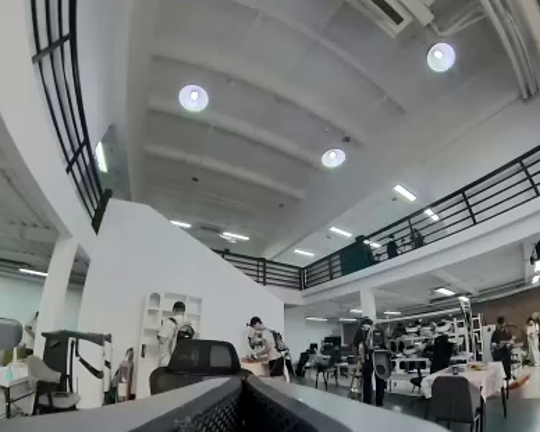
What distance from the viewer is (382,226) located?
7977 millimetres

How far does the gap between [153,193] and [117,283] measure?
15.188 ft

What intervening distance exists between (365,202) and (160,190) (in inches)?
274.11

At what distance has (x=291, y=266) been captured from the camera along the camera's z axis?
22.879 feet

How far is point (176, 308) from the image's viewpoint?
310.8 cm

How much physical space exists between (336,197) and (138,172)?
627.0 cm

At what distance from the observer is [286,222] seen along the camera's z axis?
8424 mm

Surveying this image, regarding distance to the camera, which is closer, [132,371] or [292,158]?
[132,371]

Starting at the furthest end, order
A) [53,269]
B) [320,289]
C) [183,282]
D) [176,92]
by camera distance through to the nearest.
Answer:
[320,289] → [176,92] → [183,282] → [53,269]

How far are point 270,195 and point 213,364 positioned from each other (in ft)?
21.899

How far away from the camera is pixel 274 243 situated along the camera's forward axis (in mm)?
9213

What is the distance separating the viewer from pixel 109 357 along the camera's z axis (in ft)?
6.971

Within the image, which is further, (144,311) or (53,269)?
(144,311)

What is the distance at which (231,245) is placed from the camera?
9.309 m

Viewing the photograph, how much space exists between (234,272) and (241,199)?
364.7 centimetres

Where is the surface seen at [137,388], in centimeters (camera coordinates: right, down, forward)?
(-189.4, 235.2, 197.3)

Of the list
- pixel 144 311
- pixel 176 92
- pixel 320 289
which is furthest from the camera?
pixel 320 289

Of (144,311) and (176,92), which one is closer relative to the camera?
(144,311)

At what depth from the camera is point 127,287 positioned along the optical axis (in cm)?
301.3

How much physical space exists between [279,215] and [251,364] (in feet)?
18.652

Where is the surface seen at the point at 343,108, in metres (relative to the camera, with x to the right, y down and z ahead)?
(1.738, -2.617, 4.983)

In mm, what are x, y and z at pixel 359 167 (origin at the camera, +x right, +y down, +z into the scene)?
(2646, -1489, 6288)

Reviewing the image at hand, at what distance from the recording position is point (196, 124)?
5.390 m
